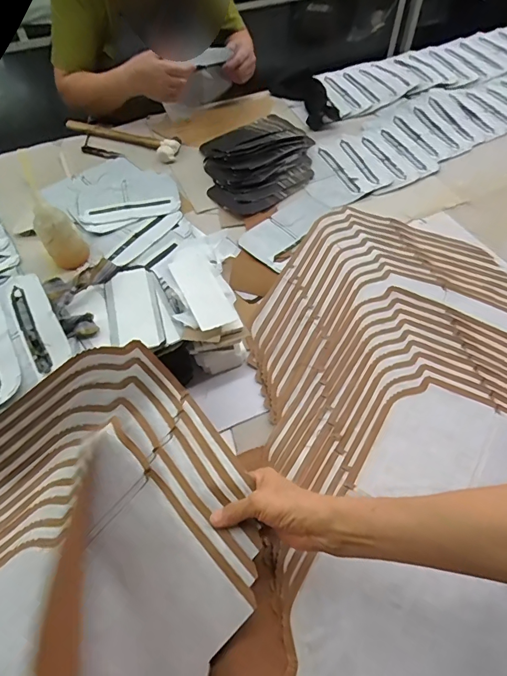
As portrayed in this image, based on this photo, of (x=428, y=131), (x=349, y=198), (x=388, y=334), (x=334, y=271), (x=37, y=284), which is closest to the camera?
(x=37, y=284)

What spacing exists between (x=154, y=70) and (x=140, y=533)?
0.921m

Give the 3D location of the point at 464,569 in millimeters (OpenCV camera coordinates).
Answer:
(169, 186, 337)

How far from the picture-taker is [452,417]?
57.4 cm

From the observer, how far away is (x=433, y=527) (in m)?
0.340

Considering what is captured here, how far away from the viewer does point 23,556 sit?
467 millimetres

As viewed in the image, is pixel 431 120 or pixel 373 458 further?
pixel 431 120

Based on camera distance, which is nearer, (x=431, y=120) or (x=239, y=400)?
(x=239, y=400)

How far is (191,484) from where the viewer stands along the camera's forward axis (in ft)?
1.516

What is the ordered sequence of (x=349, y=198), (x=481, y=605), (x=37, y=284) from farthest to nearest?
1. (x=349, y=198)
2. (x=37, y=284)
3. (x=481, y=605)

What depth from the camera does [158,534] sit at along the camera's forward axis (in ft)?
1.473

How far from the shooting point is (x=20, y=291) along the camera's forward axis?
1.986ft

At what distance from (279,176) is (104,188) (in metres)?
0.375

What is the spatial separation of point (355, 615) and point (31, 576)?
34.7 cm

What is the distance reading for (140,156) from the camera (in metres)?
0.958

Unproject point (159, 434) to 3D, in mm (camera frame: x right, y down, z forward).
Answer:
(-116, 120, 520)

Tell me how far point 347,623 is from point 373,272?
52.7 centimetres

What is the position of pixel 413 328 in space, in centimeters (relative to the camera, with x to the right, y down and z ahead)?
(25.3, -1.5, 66.4)

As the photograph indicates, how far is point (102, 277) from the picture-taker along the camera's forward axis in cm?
64.1

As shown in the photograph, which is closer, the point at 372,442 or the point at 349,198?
the point at 372,442

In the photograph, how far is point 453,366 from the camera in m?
0.618

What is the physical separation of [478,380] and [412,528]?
331 mm

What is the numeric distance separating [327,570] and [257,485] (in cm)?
12.8
